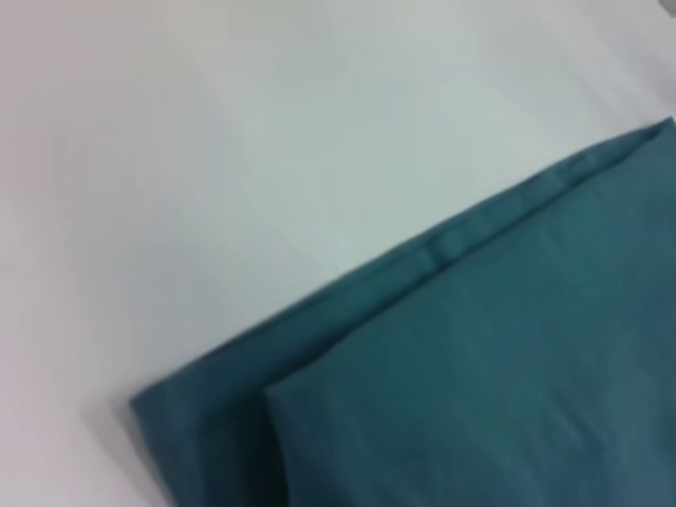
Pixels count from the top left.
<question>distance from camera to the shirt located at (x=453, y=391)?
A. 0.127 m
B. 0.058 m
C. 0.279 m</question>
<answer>C.</answer>
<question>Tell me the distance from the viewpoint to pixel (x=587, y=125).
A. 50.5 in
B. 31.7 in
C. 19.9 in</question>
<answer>C.</answer>
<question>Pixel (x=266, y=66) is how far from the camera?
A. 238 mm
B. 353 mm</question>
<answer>B.</answer>
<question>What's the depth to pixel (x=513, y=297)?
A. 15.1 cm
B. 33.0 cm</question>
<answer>B.</answer>
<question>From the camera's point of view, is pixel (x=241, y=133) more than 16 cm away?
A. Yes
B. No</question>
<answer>A.</answer>
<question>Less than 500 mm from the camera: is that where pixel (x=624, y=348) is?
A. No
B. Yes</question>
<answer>B.</answer>
